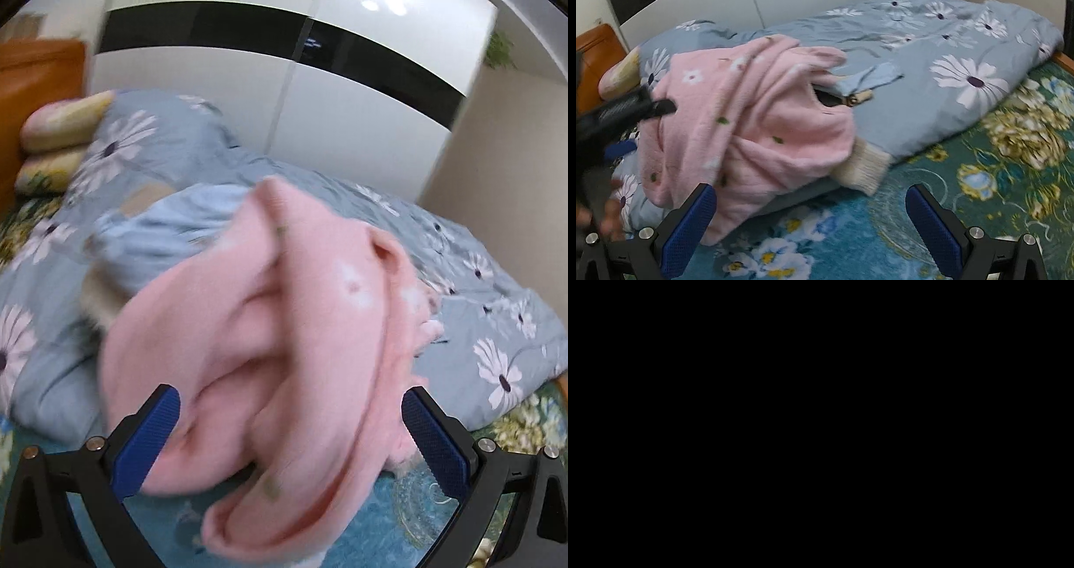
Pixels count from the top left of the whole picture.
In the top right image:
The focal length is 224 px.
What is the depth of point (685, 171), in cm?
21.2
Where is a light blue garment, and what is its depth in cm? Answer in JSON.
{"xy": [873, 75], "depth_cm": 52.7}
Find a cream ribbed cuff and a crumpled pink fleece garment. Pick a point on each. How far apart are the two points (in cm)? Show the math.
Cream ribbed cuff: at (863, 166), depth ≈ 34.7 cm
Crumpled pink fleece garment: at (753, 126), depth ≈ 29.9 cm
Gap across the image ≈ 17.4 cm
Depth gap = 34.7 − 29.9 = 4.8 cm
Distance = √(gap across the image² + depth gap²) = √(17.4² + 4.8²) = 18.0 cm
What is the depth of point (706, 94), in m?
0.255
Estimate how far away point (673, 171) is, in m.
0.239
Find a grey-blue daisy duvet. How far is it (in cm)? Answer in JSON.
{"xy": [971, 53], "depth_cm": 46.3}
